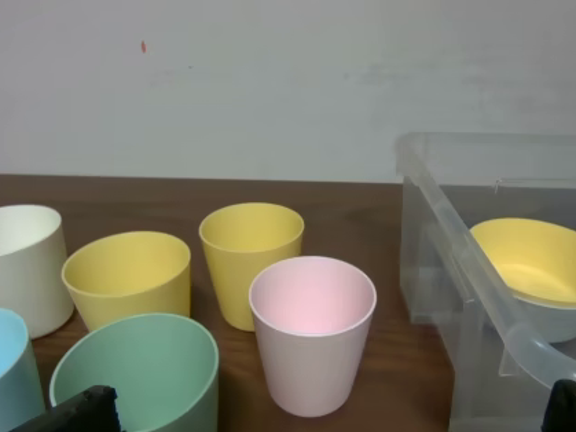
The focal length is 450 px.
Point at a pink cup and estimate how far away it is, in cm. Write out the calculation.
Pixel: (312, 290)
Opposite edges: (305, 257), (334, 409)
Size in the image = sqrt((334 - 305)**2 + (409 - 257)**2) = 155 px
True size ~ 9.9 cm
Distance = focal length * true size / size in the image = 450 * 9.9 / 155 = 28.7 cm
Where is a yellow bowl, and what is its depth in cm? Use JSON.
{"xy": [560, 270], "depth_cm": 37.7}
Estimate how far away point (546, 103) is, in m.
0.544
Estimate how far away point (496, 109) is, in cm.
54.8
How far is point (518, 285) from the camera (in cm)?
38.2
